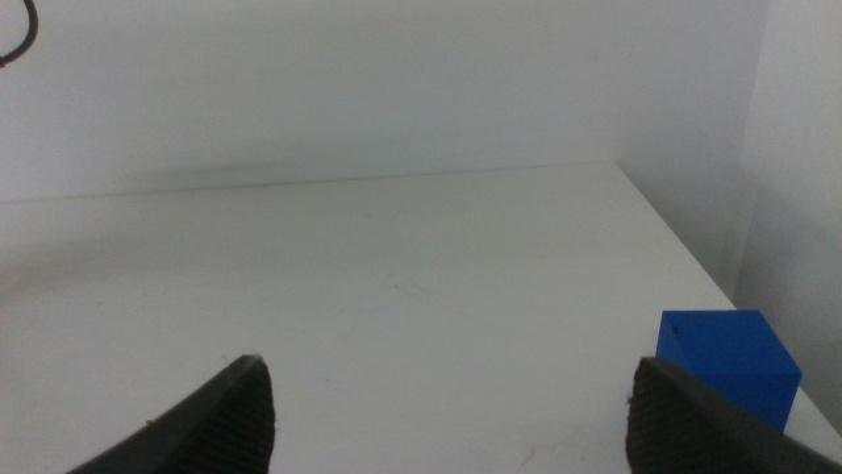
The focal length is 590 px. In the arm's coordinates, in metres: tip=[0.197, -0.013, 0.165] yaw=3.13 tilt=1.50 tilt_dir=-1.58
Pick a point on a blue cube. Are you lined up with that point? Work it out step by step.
Blue cube: pixel (728, 366)
Spot straight below the gripper: below the picture
Error right in the picture ≈ 0.129 m
Error up in the picture ≈ 0.137 m
Picture right, in the arm's axes = (cos(yaw), sin(yaw)) = (cos(3.13), sin(3.13)) = (-1.000, 0.012)
Picture up, in the arm's axes = (-sin(yaw), cos(yaw)) = (-0.012, -1.000)
Move = error right · picture right + error up · picture up = 0.129 · (-1.000, 0.012) + 0.137 · (-0.012, -1.000) = (-0.131, -0.135) m
New position = tip + move = (0.197, -0.013) + (-0.131, -0.135) = (0.066, -0.148) m
Length of the move = √((-0.131)² + (-0.135)²) = 0.188 m
Lined up (within 0.02 m)? 0.188 ≥ 0.02, so no
